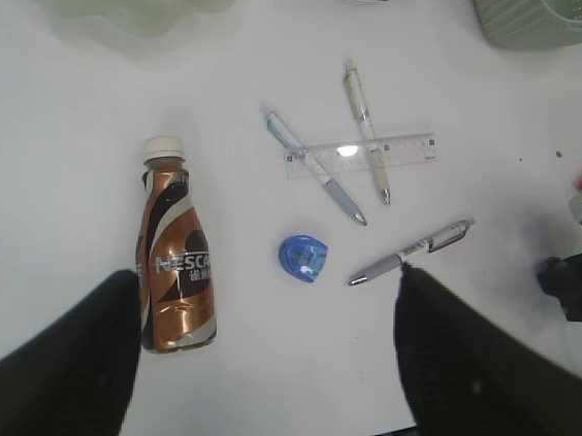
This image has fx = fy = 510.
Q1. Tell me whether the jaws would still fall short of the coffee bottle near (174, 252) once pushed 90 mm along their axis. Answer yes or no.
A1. yes

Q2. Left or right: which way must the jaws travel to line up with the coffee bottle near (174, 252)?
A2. left

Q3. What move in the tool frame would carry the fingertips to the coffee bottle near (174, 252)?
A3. 67 mm to the left, 119 mm down, 229 mm forward

